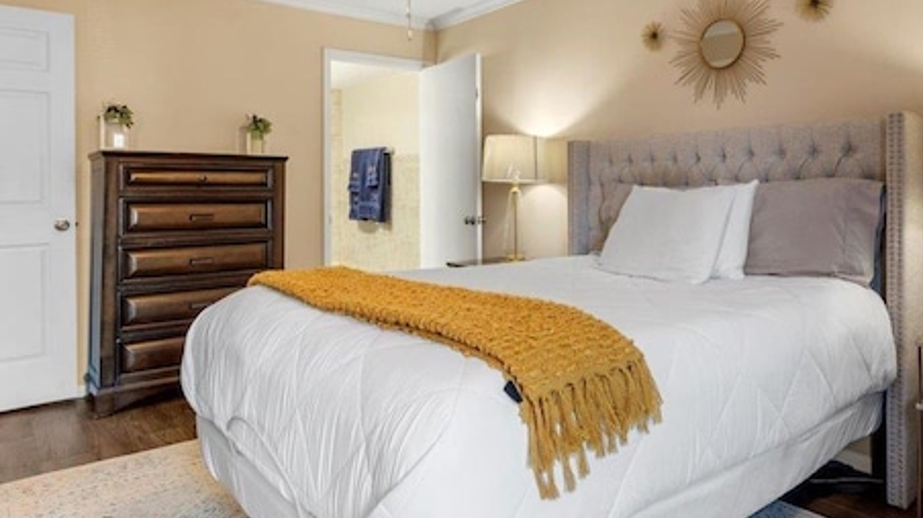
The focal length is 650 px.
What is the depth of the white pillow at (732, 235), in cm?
258.2
